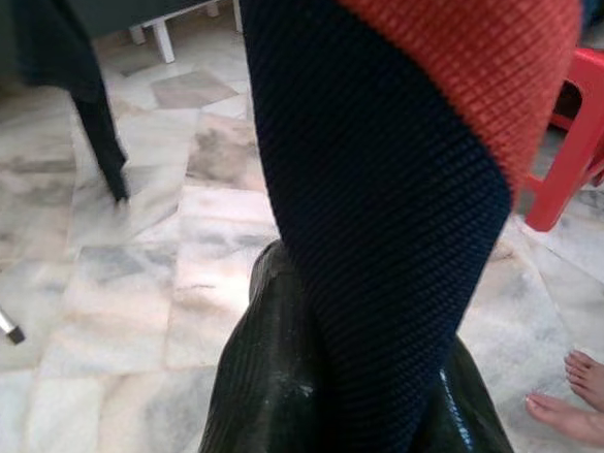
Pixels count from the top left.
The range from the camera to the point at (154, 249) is 1023 mm.
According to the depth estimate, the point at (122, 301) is 929 mm from the camera.
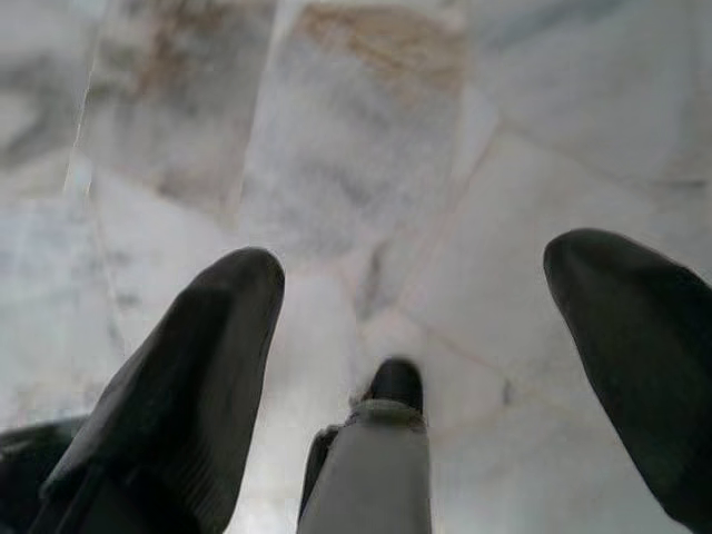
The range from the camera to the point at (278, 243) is 667 mm.
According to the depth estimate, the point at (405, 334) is 617 mm from the camera.
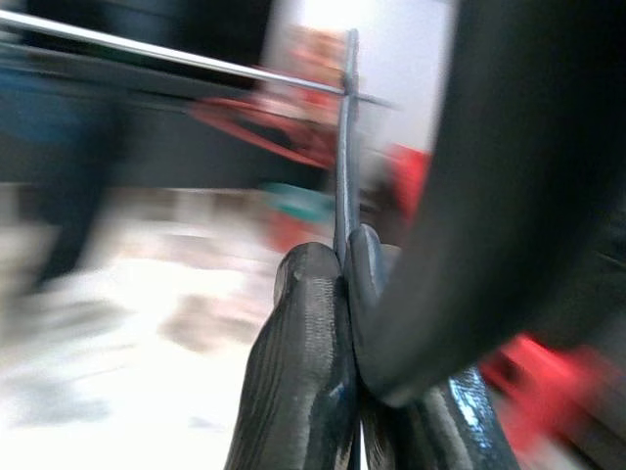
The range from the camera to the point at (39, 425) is 829 mm.
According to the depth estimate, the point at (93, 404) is 893 mm from the camera.
